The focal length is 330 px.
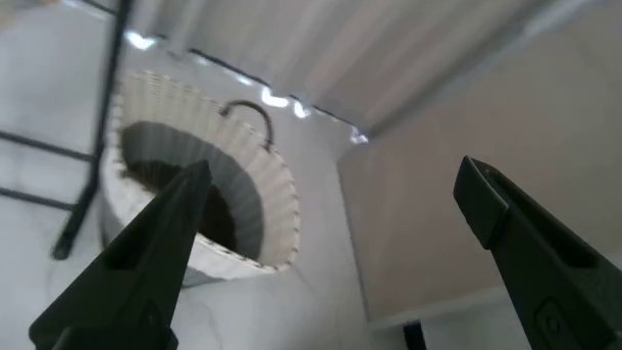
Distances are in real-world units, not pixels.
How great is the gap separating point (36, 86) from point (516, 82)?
161.6 centimetres

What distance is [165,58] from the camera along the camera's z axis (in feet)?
4.500

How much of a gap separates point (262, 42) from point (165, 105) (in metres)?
0.819

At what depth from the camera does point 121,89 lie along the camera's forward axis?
67.5cm

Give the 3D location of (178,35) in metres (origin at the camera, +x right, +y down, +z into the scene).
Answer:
(-0.537, -0.568, 1.324)

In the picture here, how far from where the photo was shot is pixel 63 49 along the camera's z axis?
1110 mm

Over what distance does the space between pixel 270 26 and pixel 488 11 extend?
37.72 inches

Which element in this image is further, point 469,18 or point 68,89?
point 469,18

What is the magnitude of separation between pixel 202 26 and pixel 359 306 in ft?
4.407

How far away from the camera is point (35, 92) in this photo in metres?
0.987

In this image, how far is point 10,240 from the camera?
30.91 inches

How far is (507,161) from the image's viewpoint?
3.717 feet

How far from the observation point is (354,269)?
145.1 centimetres

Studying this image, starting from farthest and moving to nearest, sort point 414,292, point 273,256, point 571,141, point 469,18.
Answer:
point 469,18
point 414,292
point 571,141
point 273,256

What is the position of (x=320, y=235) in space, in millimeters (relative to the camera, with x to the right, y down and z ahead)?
(41, 260, 1430)

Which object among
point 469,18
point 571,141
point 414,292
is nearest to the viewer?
point 571,141

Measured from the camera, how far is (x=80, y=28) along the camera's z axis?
3.902ft

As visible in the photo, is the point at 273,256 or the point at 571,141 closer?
the point at 273,256

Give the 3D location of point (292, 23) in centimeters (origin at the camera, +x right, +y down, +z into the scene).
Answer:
(-8.1, -64.6, 140.2)

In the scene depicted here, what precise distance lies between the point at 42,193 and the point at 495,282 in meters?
1.351

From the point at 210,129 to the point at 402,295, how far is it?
0.952 meters

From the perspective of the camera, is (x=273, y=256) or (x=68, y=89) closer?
(x=273, y=256)

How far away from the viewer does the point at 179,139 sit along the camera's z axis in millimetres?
877
